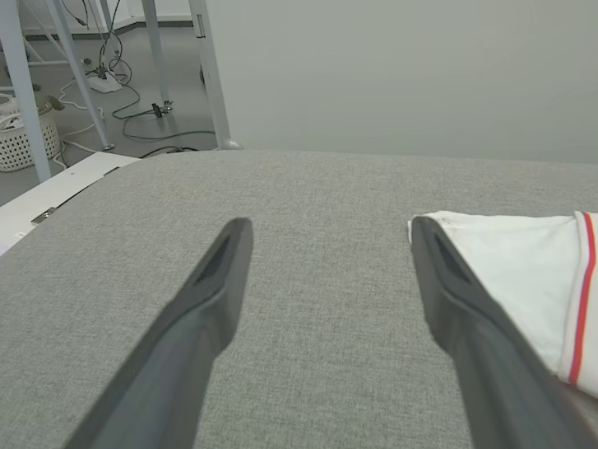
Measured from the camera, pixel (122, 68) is 205.5 centimeters away.
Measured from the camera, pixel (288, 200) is 33.6 centimeters away.
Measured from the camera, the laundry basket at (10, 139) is 116.8 centimeters away.
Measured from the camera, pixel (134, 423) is 6.0 centimeters away.
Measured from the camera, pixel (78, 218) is 36.0 centimeters away.
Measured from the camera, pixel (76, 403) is 21.0 centimeters away.
